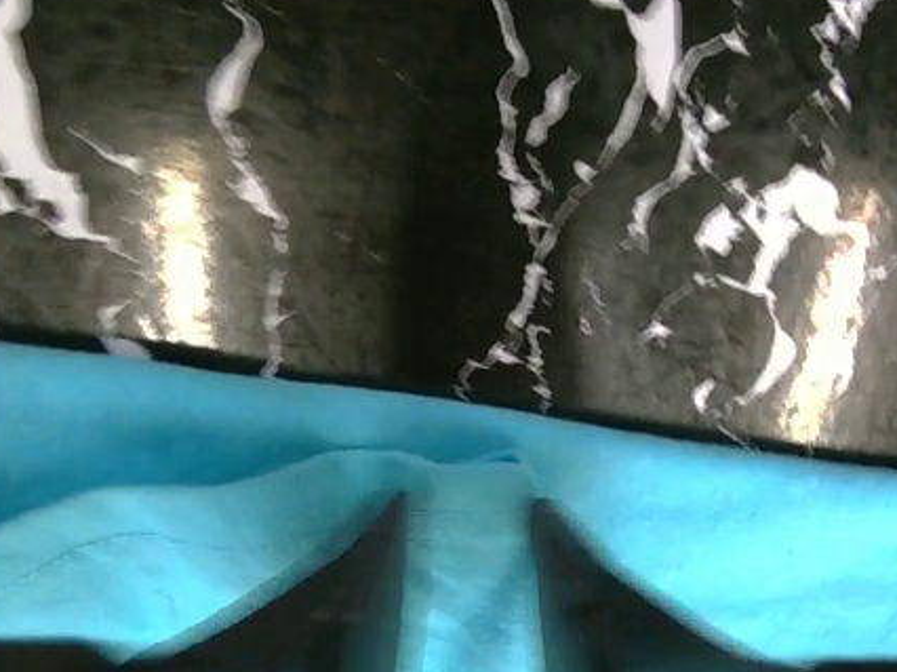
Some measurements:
how far left-right is the turquoise cloth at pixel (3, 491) relative to the hand Answer: left: 8.1 centimetres
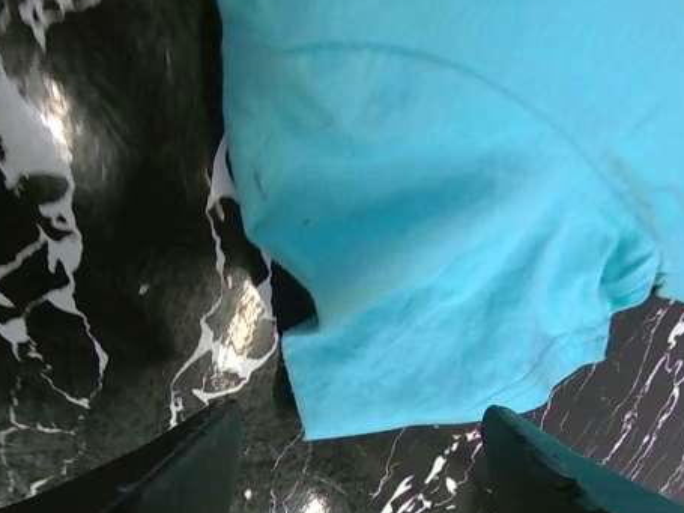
how far left-right is the turquoise cloth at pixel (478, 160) relative to the hand Answer: right: 3.5 centimetres
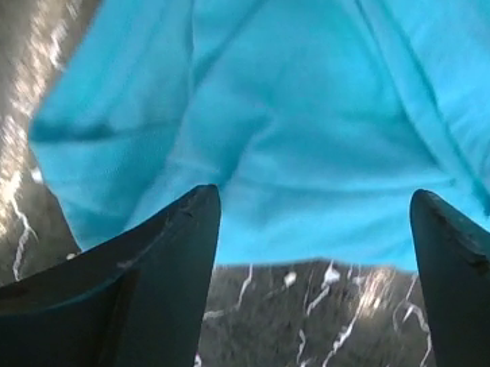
how far left-right is the turquoise cloth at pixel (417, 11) relative to the hand Answer: right: 4.1 centimetres
